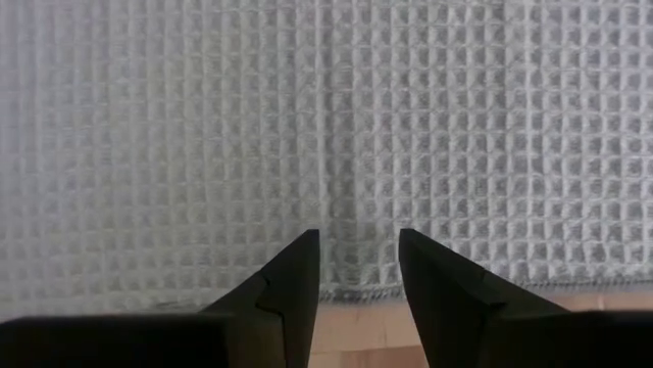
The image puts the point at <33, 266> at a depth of 12cm.
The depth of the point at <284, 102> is 12cm.
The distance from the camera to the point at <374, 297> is 12cm.
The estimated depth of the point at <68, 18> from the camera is 12cm.
